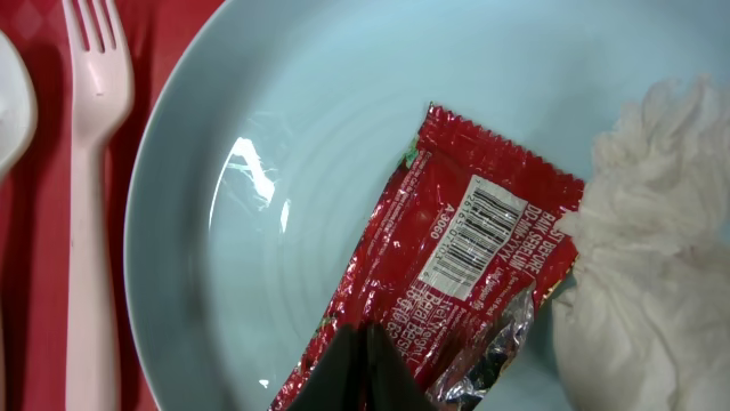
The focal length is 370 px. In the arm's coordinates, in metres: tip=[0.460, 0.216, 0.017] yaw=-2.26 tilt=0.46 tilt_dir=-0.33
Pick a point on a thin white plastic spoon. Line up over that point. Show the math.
Thin white plastic spoon: at (18, 114)
Spot straight below the gripper: (371, 319)
Gap right in the picture ≈ -0.126 m
Gap up in the picture ≈ 0.066 m
Picture right, in the arm's axes = (cos(yaw), sin(yaw)) = (cos(-2.26), sin(-2.26)) = (-0.636, -0.772)
Picture up, in the arm's axes = (-sin(yaw), cos(yaw)) = (0.772, -0.636)
Move = gap right × picture right + gap up × picture up = -0.126 × (-0.636, -0.772) + 0.066 × (0.772, -0.636) = (0.131, 0.055) m
Target = tip + move = (0.460, 0.216) + (0.131, 0.055) = (0.591, 0.271) m
Distance to move = √(0.131² + 0.055²) = 0.142 m
Already lined up (within 0.02 m)? 0.142 ≥ 0.02, so no
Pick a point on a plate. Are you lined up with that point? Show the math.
Plate: at (308, 79)
Spot straight below the gripper: (371, 319)
Gap right in the picture ≈ -0.019 m
Gap up in the picture ≈ 0.072 m
Picture right, in the arm's axes = (cos(yaw), sin(yaw)) = (cos(-2.26), sin(-2.26)) = (-0.636, -0.772)
Picture up, in the arm's axes = (-sin(yaw), cos(yaw)) = (0.772, -0.636)
Move = gap right × picture right + gap up × picture up = -0.019 × (-0.636, -0.772) + 0.072 × (0.772, -0.636) = (0.068, -0.031) m
Target = tip + move = (0.460, 0.216) + (0.068, -0.031) = (0.528, 0.185) m
Distance to move = √(0.068² + (-0.031)²) = 0.075 m
Lined up (within 0.02 m)? 0.075 ≥ 0.02, so no
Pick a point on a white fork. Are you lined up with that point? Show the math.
White fork: at (103, 66)
Spot straight below the gripper: (371, 319)
Gap right in the picture ≈ -0.092 m
Gap up in the picture ≈ 0.081 m
Picture right, in the arm's axes = (cos(yaw), sin(yaw)) = (cos(-2.26), sin(-2.26)) = (-0.636, -0.772)
Picture up, in the arm's axes = (-sin(yaw), cos(yaw)) = (0.772, -0.636)
Move = gap right × picture right + gap up × picture up = -0.092 × (-0.636, -0.772) + 0.081 × (0.772, -0.636) = (0.121, 0.020) m
Target = tip + move = (0.460, 0.216) + (0.121, 0.020) = (0.581, 0.236) m
Distance to move = √(0.121² + 0.020²) = 0.123 m
Lined up (within 0.02 m)? 0.123 ≥ 0.02, so no
